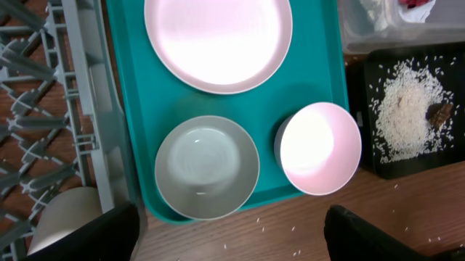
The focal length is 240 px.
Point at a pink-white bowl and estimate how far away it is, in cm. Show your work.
Pixel: (318, 140)
Edge pixels: (297, 112), (344, 184)
Span in the image = √((344 - 297)² + (184 - 112)²) = 86 px
Physical span ≈ 11.4 cm
Depth = focal length × physical span / span in the image = 240 × 11.4 / 86 = 31.8 cm
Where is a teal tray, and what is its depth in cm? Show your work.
Pixel: (163, 102)
Edge pixels: (126, 114), (346, 89)
Span in the image = √((346 - 126)² + (114 - 89)²) = 221 px
Physical span ≈ 30.1 cm
Depth = focal length × physical span / span in the image = 240 × 30.1 / 221 = 32.7 cm
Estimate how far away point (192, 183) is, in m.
0.307
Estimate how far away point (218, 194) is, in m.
0.306
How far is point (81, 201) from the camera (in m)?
0.234
